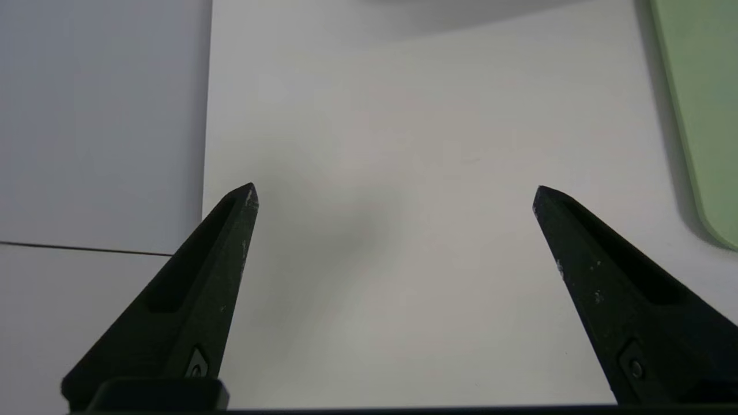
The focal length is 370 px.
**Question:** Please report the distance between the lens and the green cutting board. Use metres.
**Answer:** Approx. 0.290 m.

